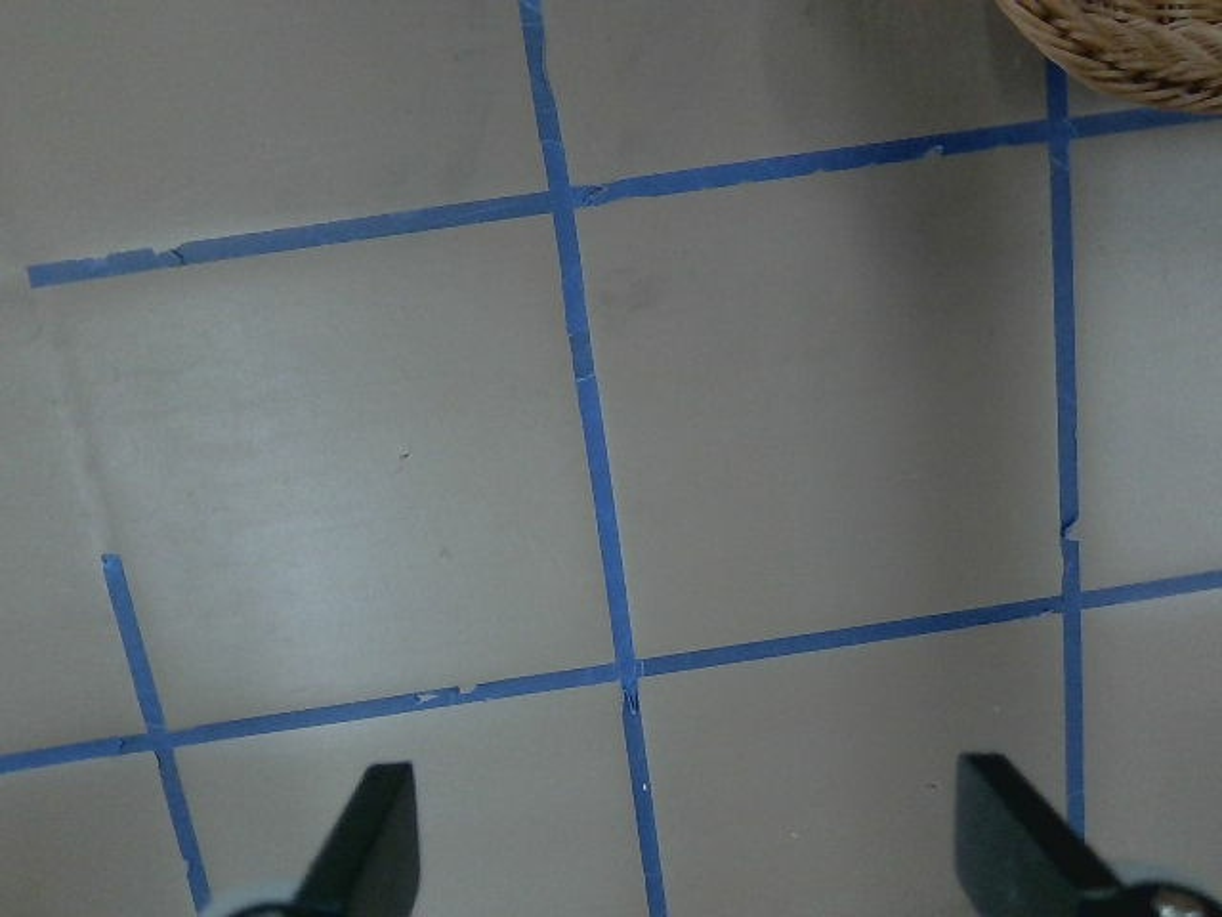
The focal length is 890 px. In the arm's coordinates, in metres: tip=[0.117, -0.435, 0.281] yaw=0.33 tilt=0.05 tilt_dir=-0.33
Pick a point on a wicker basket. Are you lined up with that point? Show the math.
Wicker basket: at (1148, 52)
Where the gripper would land: (615, 492)
Offset right in the picture ≈ 0.216 m
Offset up in the picture ≈ 0.187 m
Picture right, in the arm's axes = (cos(yaw), sin(yaw)) = (cos(0.33), sin(0.33)) = (0.946, 0.324)
Picture up, in the arm's axes = (-sin(yaw), cos(yaw)) = (-0.324, 0.946)
Move = offset right × picture right + offset up × picture up = 0.216 × (0.946, 0.324) + 0.187 × (-0.324, 0.946) = (0.144, 0.247) m
Goal = tip + move = (0.117, -0.435) + (0.144, 0.247) = (0.261, -0.188) m
Distance to move = √(0.144² + 0.247²) = 0.286 m
Lined up (within 0.02 m)? 0.286 ≥ 0.02, so no
